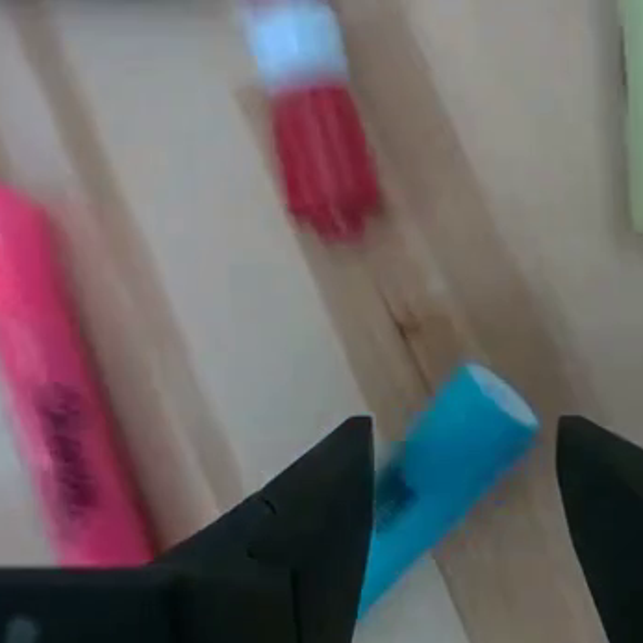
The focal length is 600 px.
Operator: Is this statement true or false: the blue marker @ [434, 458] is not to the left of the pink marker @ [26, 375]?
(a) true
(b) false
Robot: a
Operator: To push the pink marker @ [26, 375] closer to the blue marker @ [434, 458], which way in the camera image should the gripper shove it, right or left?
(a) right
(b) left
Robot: a
